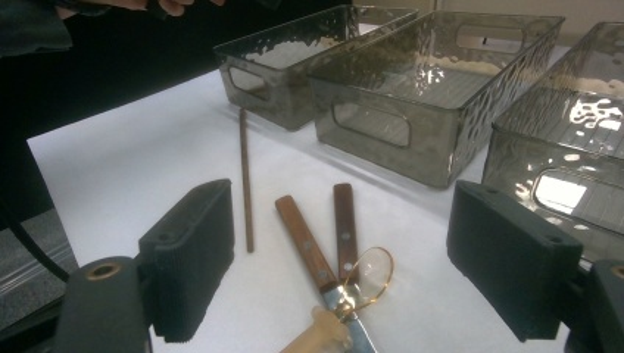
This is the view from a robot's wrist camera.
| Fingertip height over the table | 114 mm |
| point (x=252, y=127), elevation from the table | 0 mm |
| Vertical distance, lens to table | 189 mm |
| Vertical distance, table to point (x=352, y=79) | 48 mm |
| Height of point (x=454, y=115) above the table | 74 mm |
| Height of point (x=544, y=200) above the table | 35 mm |
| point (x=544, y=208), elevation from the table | 35 mm |
